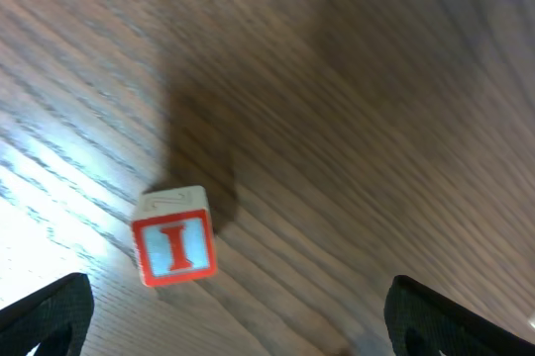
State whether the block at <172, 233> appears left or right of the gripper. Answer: Left
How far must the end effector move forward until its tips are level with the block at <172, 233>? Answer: Approx. 30 millimetres
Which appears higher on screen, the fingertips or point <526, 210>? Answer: Point <526, 210>
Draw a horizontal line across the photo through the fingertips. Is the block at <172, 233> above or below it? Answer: Above
